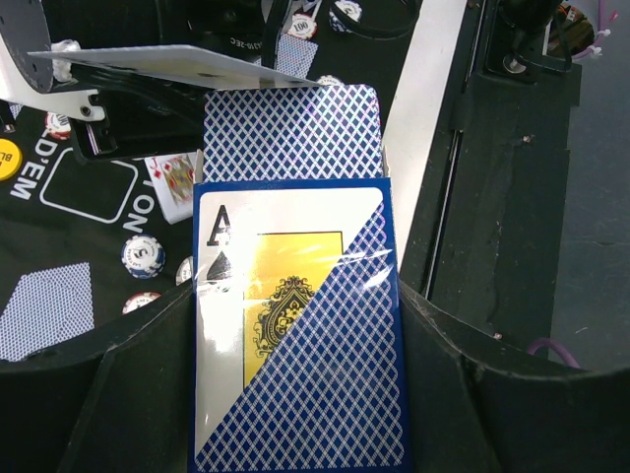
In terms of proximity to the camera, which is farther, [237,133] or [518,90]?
[518,90]

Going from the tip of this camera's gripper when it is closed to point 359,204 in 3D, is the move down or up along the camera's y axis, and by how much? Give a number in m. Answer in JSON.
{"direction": "up", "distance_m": 0.029}

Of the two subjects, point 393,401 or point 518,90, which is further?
point 518,90

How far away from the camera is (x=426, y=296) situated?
419mm

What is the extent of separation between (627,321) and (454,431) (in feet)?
1.53

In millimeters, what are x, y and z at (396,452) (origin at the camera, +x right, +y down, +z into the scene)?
(23, 58, 105)

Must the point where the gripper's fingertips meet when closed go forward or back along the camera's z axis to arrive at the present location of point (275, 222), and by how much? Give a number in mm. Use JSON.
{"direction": "back", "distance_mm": 25}

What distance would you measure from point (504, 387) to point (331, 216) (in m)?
0.08

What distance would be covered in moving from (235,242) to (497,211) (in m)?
0.40

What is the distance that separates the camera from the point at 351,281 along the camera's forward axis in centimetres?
11.9

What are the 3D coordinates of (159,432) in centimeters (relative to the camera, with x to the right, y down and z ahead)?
(-3.9, 4.9, 9.8)

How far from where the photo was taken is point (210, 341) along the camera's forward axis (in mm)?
112

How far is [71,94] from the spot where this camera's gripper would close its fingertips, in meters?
0.18

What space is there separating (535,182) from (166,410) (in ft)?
1.57

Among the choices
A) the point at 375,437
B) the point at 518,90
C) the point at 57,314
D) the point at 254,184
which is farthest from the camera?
the point at 518,90

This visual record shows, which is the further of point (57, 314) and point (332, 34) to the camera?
point (332, 34)

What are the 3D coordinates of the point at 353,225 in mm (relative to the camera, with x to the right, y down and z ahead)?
(13, -5, 125)

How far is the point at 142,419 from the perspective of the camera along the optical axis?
89mm

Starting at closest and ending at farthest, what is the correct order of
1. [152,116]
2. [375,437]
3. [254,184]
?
[375,437] → [254,184] → [152,116]

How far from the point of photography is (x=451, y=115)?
47.5 cm

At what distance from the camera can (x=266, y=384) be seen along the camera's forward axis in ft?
0.36

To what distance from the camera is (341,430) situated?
4.20 inches

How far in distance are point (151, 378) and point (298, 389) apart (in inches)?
1.56

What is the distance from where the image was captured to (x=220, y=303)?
116 mm

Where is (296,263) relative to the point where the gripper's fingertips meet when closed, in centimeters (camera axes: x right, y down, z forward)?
(0.0, -1.0, -2.9)

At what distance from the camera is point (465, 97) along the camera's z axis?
18.99 inches

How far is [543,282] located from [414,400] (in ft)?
1.28
